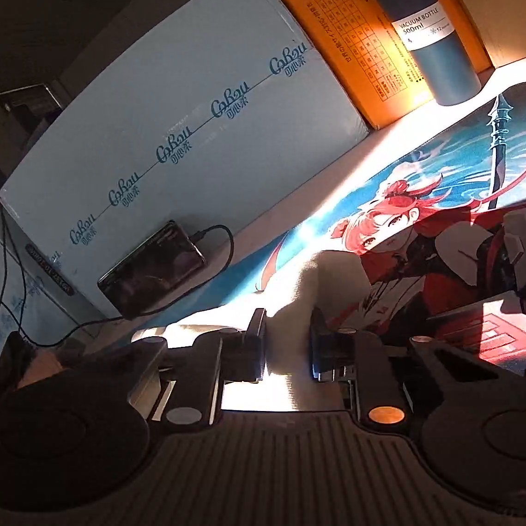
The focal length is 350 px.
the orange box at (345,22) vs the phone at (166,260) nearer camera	orange box
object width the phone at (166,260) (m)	0.071
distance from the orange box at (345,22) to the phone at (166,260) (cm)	36.7
